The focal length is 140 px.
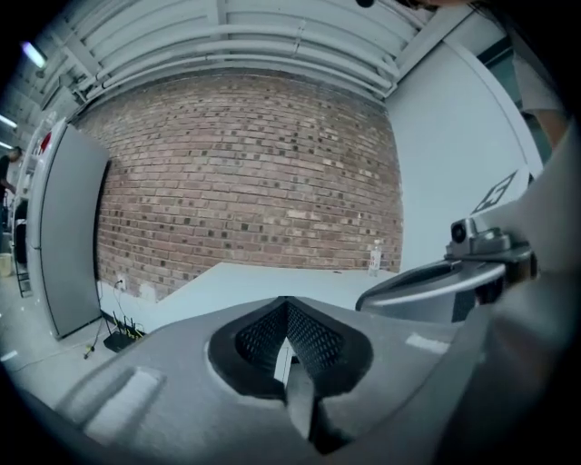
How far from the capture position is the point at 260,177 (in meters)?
0.85

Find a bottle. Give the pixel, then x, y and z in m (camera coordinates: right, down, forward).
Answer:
(374,260), at (0.533, 0.184, 0.745)

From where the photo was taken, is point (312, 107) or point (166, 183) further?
point (312, 107)

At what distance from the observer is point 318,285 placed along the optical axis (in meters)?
0.57

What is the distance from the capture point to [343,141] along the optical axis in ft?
3.15

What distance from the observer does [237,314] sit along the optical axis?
2.74 inches

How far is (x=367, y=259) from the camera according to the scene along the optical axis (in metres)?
0.96

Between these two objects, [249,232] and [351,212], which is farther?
[351,212]

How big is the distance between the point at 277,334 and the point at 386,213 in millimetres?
1269

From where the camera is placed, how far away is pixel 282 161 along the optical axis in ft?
2.86

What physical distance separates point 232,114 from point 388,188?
140.9 cm

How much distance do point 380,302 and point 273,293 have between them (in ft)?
1.42

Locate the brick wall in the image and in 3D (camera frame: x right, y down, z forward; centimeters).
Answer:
(245, 173), at (-26.7, -36.9, 83.0)

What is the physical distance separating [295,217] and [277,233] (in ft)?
0.51

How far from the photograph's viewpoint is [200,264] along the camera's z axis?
76.8cm

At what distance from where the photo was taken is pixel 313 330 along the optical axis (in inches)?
2.67

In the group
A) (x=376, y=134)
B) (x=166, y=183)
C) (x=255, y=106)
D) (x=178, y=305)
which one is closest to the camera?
(x=178, y=305)

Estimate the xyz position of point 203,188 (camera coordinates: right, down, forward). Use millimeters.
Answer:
(-532, -267, 784)

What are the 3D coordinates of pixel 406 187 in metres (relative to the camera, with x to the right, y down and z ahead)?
(1.124, -0.402, 1.026)
